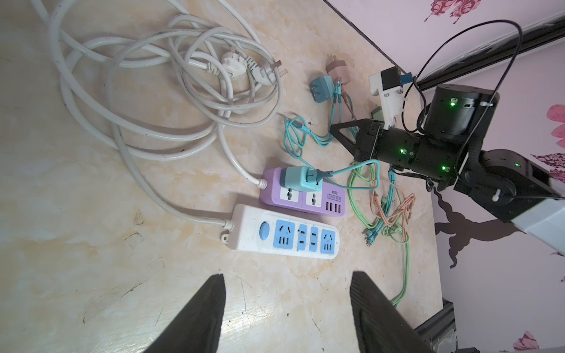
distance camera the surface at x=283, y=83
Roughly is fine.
14 inches.
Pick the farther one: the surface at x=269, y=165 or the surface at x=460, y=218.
The surface at x=460, y=218.
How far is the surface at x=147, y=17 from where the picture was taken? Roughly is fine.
10 inches.
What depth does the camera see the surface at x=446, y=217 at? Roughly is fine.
29 inches.
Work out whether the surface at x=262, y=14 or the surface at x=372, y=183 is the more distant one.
The surface at x=372, y=183.
